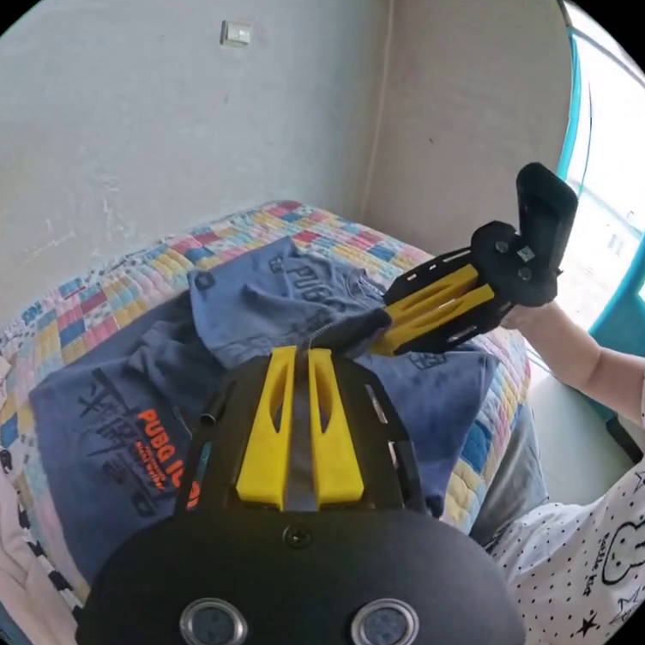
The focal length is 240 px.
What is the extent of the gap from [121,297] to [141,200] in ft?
0.893

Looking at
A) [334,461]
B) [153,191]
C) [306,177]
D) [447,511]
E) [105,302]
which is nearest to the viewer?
[334,461]

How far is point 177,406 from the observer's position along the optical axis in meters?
0.244

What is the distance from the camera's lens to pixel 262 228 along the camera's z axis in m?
0.645

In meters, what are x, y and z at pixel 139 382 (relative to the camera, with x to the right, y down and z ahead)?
(-0.242, 0.076, 0.255)

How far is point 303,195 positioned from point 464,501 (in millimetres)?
1048

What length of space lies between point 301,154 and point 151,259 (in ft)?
2.178

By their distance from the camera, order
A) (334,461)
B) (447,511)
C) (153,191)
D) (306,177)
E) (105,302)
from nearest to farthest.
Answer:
1. (334,461)
2. (447,511)
3. (105,302)
4. (153,191)
5. (306,177)

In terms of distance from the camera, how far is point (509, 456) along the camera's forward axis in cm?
32.2

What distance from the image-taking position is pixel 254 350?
0.306 metres

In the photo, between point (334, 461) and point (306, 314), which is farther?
point (306, 314)

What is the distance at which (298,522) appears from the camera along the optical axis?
4.4 centimetres

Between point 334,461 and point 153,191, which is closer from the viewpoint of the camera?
point 334,461

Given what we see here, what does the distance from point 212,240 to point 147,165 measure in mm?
267

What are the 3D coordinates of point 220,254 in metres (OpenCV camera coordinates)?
(-0.236, -0.162, 0.521)

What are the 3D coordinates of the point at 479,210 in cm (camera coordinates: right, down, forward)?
(77.6, -56.2, 98.7)

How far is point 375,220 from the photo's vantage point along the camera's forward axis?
1.359 m

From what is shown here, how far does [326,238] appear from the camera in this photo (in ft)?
2.013

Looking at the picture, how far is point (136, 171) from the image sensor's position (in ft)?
1.358

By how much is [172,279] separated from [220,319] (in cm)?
20.1

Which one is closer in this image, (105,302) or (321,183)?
(105,302)

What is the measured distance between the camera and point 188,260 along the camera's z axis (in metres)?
0.491

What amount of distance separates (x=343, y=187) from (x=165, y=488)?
50.04 inches
